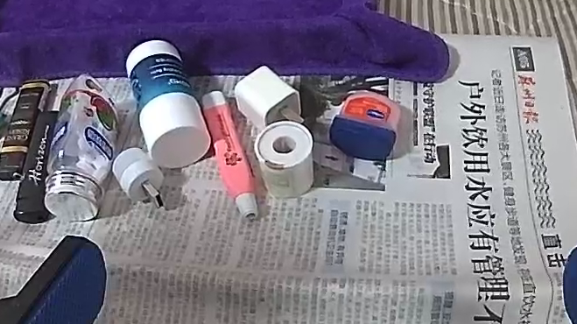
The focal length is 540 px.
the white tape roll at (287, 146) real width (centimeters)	2.7
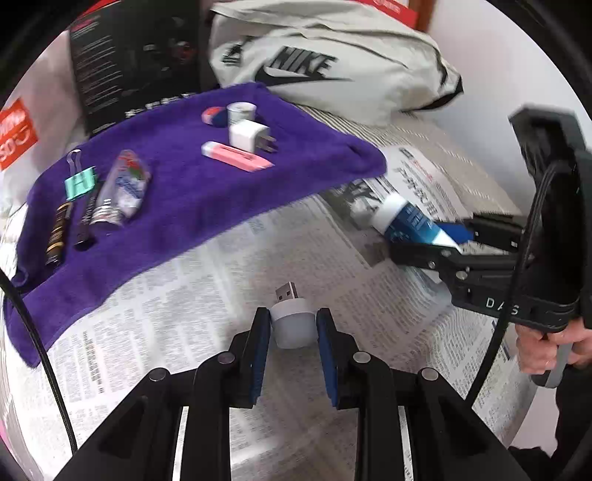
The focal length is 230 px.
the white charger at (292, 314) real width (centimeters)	2.2
